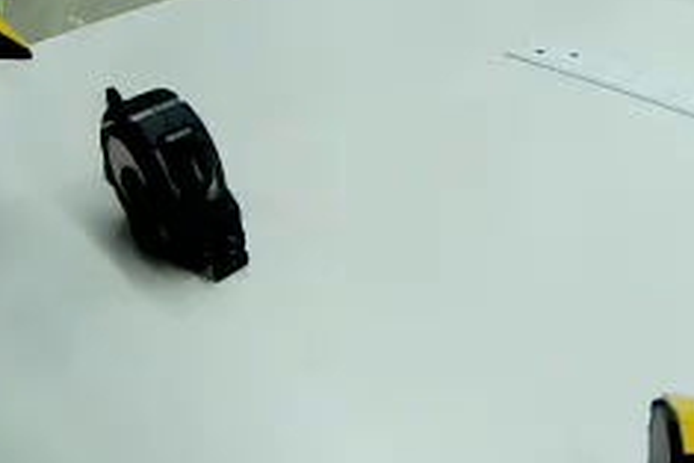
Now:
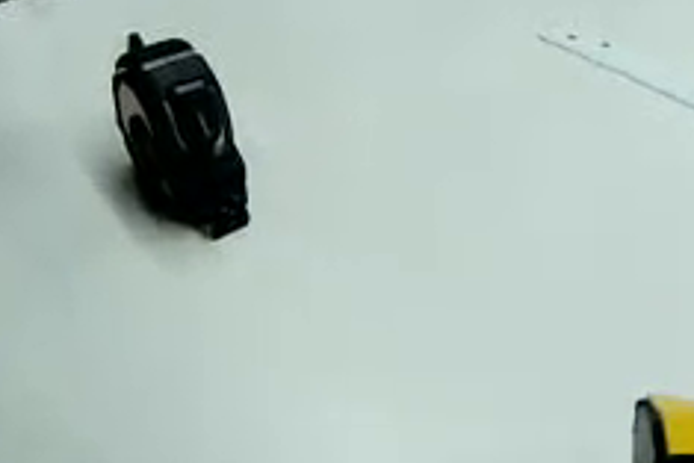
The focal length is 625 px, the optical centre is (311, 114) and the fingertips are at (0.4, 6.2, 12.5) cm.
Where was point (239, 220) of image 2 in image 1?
[239, 261]
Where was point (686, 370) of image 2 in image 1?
[690, 367]
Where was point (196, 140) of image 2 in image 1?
[190, 185]
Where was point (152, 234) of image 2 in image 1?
[151, 280]
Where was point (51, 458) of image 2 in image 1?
out of view
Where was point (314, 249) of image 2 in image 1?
[310, 282]
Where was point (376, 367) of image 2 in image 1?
[386, 388]
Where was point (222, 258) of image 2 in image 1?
[223, 298]
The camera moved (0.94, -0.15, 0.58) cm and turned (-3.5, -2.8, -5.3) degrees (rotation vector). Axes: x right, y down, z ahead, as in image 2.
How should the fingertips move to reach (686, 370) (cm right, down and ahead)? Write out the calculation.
Same point in image 1: (690, 367)
Lens distortion: too large to triangulate
Depth by eye: about 24.1 cm
Right of the camera: about 17.9 cm
Down from the camera: about 12.2 cm
From the fingertips = (right, down, depth) - fingertips = (17.9, 12.2, 24.1) - (0.4, 6.2, 12.5) = (17.5, 6.0, 11.6) cm
Would the fingertips close on that exact spot? no
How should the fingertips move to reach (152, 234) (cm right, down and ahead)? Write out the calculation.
Same point in image 1: (151, 280)
Lens distortion: too large to triangulate
Depth by eye: about 33.3 cm
Right of the camera: about -8.8 cm
Down from the camera: about 6.6 cm
From the fingertips = (right, down, depth) - fingertips = (-8.8, 6.6, 33.3) - (0.4, 6.2, 12.5) = (-9.2, 0.4, 20.8) cm
Would the fingertips close on that exact spot? no
